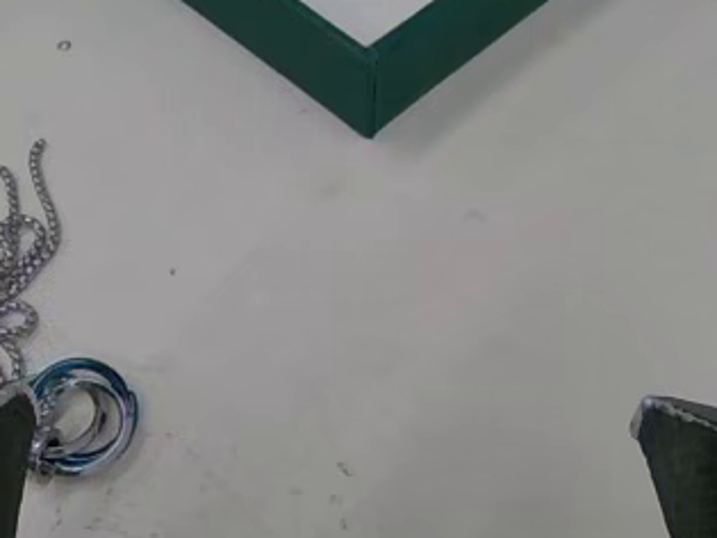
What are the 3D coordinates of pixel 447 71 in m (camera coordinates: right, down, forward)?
(0.020, -0.046, 0.216)

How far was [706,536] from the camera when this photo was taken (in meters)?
0.092

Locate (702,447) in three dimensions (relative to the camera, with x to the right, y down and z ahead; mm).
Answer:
(35, 18, 93)

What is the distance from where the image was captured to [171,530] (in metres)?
0.156

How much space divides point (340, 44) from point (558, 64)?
59mm

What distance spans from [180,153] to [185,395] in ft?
0.203

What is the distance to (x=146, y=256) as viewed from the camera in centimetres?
18.9

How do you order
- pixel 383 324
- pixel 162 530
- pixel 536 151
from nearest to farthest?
pixel 162 530 < pixel 383 324 < pixel 536 151

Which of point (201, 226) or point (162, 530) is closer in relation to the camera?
point (162, 530)

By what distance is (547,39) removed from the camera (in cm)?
22.7

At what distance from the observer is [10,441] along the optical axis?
0.290ft

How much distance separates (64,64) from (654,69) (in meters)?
0.143

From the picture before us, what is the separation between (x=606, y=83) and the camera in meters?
0.219

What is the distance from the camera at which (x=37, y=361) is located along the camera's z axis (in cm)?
17.5

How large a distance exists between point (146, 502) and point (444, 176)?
0.315ft

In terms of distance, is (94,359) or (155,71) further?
(155,71)

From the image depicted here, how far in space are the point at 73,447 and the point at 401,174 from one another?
93 millimetres

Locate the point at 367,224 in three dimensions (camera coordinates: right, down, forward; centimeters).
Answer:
(0.2, -0.9, 19.5)

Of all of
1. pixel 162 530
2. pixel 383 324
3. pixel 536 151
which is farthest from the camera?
pixel 536 151

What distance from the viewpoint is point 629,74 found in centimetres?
22.1

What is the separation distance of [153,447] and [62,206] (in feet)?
0.210

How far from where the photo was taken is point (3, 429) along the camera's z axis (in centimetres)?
8.7
